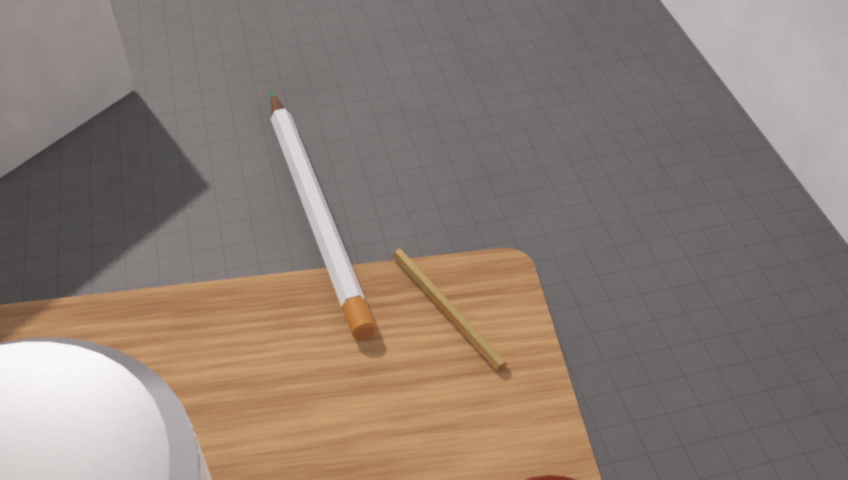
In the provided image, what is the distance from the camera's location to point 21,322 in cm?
31.7

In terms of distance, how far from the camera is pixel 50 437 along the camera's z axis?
0.491ft

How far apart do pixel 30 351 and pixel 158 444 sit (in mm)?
33

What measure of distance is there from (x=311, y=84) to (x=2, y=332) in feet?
0.561

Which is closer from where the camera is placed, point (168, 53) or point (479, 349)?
point (479, 349)

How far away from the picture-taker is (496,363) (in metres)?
0.302

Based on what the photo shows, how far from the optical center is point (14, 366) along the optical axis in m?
0.159

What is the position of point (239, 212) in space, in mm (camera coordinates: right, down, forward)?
(-73, -11, 355)

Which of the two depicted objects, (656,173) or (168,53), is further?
(168,53)

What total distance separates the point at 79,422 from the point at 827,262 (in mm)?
284

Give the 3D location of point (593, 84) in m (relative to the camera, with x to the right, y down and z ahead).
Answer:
(0.078, -0.071, 0.411)

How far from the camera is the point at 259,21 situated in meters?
0.443

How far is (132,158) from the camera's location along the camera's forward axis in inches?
14.81

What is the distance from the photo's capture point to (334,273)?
32.3cm

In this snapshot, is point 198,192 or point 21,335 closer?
point 21,335

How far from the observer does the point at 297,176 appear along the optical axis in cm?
35.7
